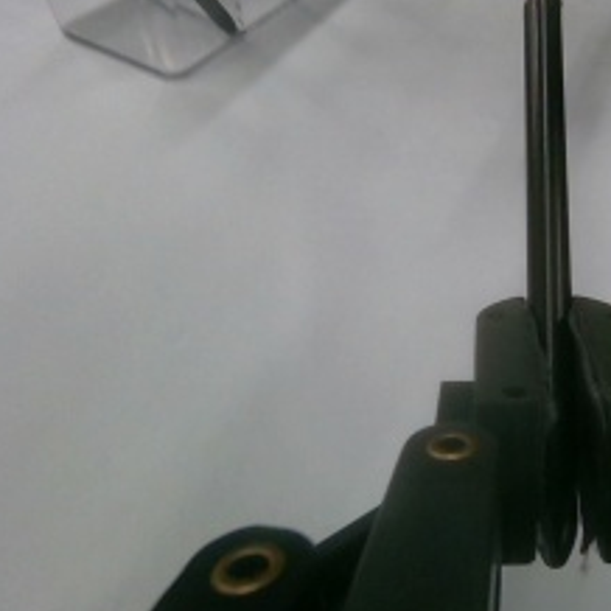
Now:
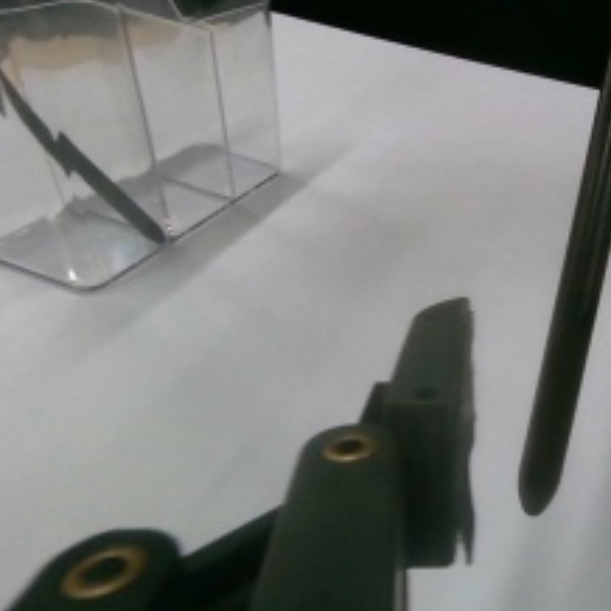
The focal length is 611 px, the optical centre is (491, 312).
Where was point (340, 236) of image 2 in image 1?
[402, 42]
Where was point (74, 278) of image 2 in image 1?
[157, 63]
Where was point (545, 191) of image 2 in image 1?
[600, 11]
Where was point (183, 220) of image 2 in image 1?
[250, 12]
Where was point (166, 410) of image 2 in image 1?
[263, 193]
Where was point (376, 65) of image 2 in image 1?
out of view
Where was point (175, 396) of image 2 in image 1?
[269, 182]
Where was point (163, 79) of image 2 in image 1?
out of view
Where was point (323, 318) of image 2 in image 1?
[393, 121]
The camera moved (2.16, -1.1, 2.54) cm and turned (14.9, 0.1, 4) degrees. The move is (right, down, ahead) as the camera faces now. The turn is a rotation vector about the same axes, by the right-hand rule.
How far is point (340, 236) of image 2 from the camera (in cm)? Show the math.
In image 1: (402, 42)
Lens distortion: small
With the camera's turn undone = (402, 42) rotated by (-14.9, -0.1, -4) degrees = (395, 222)
Parallax in x = 395 - 340 = 55 px
Pixels from centre = 395 - 491 = -96 px
Depth = (focal length * move right - pixels from centre * move ahead) / parallax = (611 * 2.16 - (-96) * 2.54) / 55 = (1319.76 - (-243.84)) / 55 = 1563.6 / 55 = 28.4 cm
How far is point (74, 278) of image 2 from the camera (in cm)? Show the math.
In image 1: (157, 63)
Lens distortion: small
With the camera's turn undone = (157, 63) rotated by (-14.9, -0.1, -4) degrees = (166, 256)
Parallax in x = 166 - 74 = 92 px
Pixels from centre = 166 - 491 = -325 px
Depth = (focal length * move right - pixels from centre * move ahead) / parallax = (611 * 2.16 - (-325) * 2.54) / 92 = (1319.76 - (-825.5)) / 92 = 2145.26 / 92 = 23.3 cm
